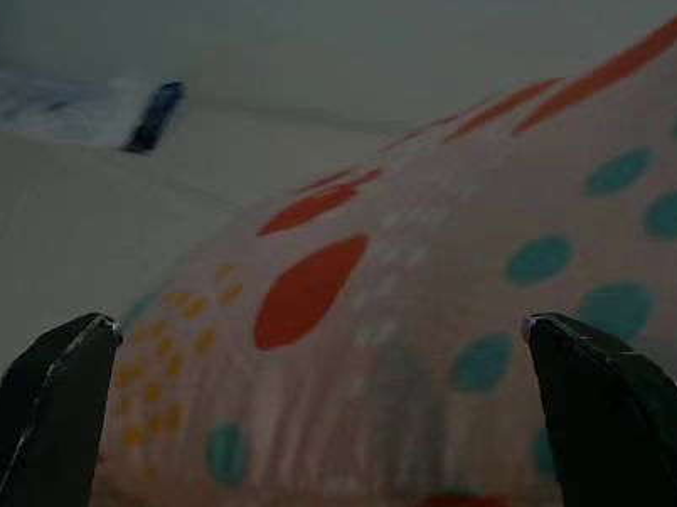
Find the spotted fabric. Give the pixel, then the depth in cm. Answer in JSON.
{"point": [405, 366], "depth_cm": 16}

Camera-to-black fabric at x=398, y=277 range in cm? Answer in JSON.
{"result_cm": null}

